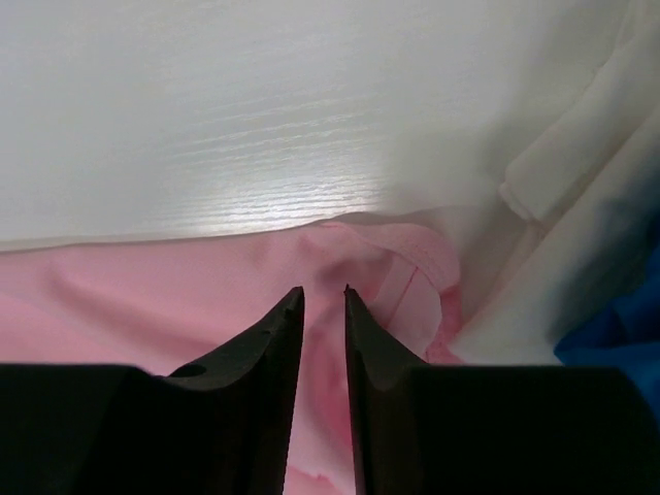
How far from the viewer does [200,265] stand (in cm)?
17.1

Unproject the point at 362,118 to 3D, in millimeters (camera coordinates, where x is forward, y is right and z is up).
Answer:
(145, 8, 45)

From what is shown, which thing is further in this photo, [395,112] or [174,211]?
[174,211]

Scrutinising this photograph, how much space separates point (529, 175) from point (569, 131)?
0.054ft

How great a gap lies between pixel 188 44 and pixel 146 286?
10.2cm

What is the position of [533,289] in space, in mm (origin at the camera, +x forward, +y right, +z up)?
(121, 58, -13)

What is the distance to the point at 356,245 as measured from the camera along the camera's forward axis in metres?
0.15

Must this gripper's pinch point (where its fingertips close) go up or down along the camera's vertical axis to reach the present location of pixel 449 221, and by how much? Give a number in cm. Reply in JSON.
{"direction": "up", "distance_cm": 2.8}

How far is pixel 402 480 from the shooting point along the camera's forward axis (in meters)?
0.03

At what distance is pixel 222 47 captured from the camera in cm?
15.2

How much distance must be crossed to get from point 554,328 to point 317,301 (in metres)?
0.08

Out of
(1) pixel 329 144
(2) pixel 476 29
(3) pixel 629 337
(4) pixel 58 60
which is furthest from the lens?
(4) pixel 58 60

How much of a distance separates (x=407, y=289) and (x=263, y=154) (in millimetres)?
76

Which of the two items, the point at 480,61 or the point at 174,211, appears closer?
the point at 480,61

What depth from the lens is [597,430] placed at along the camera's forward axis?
0.101 ft

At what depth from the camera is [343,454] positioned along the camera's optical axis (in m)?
0.17

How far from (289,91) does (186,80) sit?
0.144 feet

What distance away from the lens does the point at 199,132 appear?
0.535 ft

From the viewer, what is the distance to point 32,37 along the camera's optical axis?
0.567ft

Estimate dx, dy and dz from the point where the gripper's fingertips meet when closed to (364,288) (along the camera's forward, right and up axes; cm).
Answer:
(0.3, 1.5, 0.3)

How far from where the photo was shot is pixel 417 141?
5.61 inches

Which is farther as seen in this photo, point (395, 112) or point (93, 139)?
point (93, 139)

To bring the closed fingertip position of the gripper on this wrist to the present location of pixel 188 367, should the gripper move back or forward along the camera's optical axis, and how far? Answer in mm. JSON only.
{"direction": "back", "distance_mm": 72}

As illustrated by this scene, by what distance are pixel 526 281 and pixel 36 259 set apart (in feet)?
0.72

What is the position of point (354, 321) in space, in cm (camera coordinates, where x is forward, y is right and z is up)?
(11.0, 0.4, -2.1)

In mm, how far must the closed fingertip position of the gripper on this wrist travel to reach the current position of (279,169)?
52

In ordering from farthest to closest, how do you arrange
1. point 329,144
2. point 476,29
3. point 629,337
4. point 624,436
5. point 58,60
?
point 58,60, point 329,144, point 476,29, point 629,337, point 624,436
